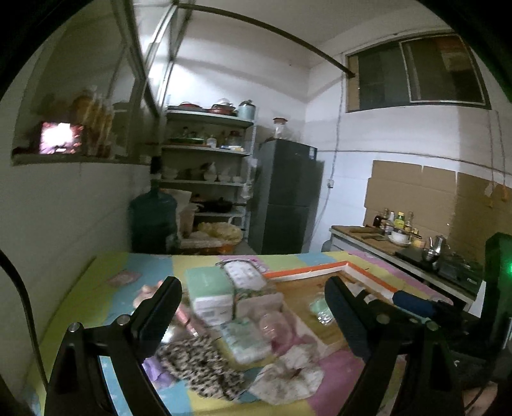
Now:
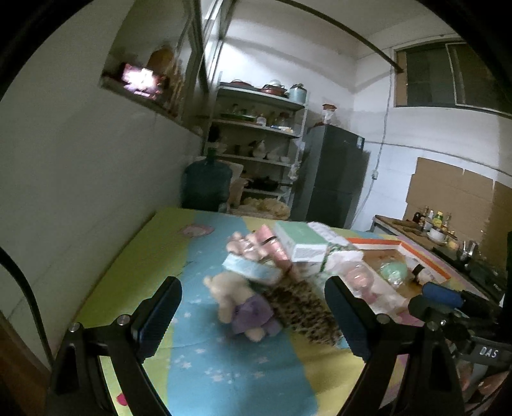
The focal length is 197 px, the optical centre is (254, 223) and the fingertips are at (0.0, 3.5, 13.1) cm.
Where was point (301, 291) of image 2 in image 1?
[197, 347]
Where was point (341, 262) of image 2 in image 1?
[254, 309]
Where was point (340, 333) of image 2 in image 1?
[238, 388]
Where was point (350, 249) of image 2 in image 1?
[263, 293]
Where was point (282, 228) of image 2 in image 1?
[188, 277]
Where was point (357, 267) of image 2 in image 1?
[265, 317]
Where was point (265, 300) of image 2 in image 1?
[157, 358]
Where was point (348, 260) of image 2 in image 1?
[263, 305]
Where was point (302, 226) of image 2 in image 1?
[213, 272]
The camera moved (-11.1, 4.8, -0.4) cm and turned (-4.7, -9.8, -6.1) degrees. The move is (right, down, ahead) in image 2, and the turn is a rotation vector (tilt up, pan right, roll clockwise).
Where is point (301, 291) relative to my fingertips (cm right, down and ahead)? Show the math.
In image 1: (197, 347)
Lens distortion: too large to triangulate
Depth by eye ~ 23.2 cm
Right of the camera ~ 5.9 cm
Down from the camera ~ 8.5 cm
From the fingertips = (right, down, depth) - fingertips = (5.9, 8.5, 23.2) - (0.0, 3.5, 13.1) = (5.9, 5.0, 10.1) cm
Between the fingers? no
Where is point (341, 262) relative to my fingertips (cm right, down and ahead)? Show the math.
In image 1: (254, 309)
Lens distortion: too large to triangulate
Depth by eye ~ 31.3 cm
Right of the camera ~ 15.1 cm
Down from the camera ~ 6.7 cm
From the fingertips = (right, down, depth) - fingertips = (15.1, 6.7, 31.3) - (0.0, 3.5, 13.1) = (15.1, 3.2, 18.2) cm
Between the fingers? no
